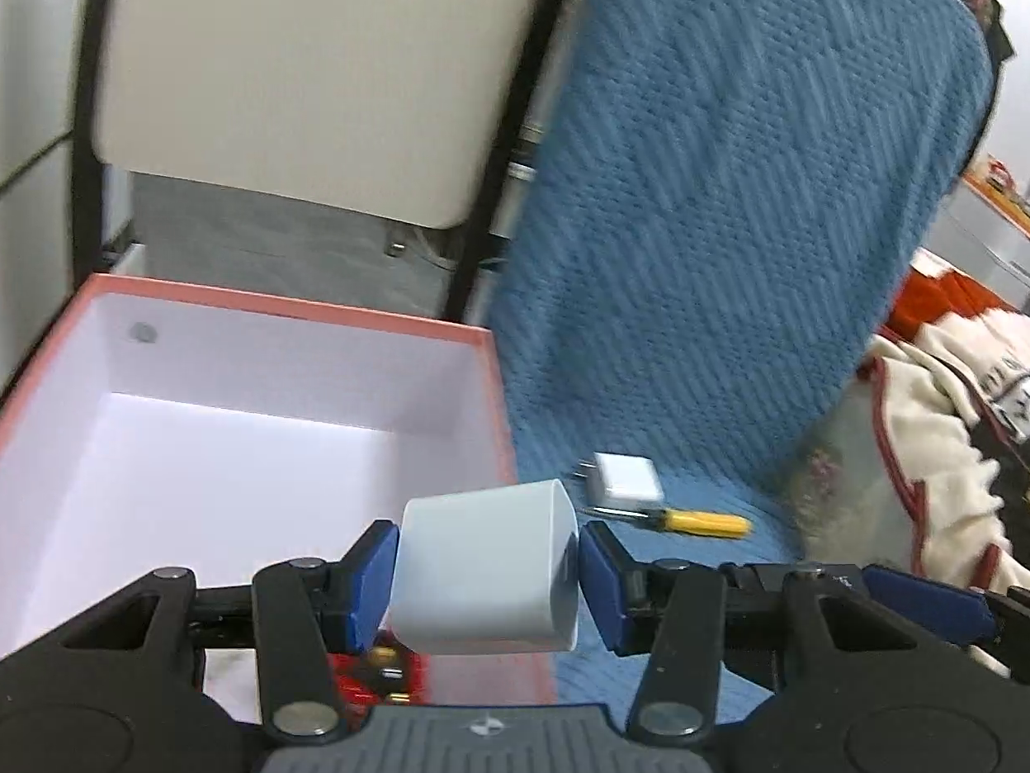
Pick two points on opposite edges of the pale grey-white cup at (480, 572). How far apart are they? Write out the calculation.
Actual span ≈ 3.7 cm
Opposite edges: (478, 492), (484, 655)
Apparent span = √((484 − 478)² + (655 − 492)²) = 163 px
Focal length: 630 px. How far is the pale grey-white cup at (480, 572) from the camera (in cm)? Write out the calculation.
Depth = focal length × actual span / apparent span = 630 × 3.7 / 163 = 14.3 cm
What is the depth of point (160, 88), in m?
0.384
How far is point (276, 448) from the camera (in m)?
0.496
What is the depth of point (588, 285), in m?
0.489
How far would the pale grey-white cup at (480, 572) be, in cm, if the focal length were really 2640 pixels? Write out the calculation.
Depth = focal length × actual span / apparent span = 2640 × 3.7 / 163 = 59.9 cm
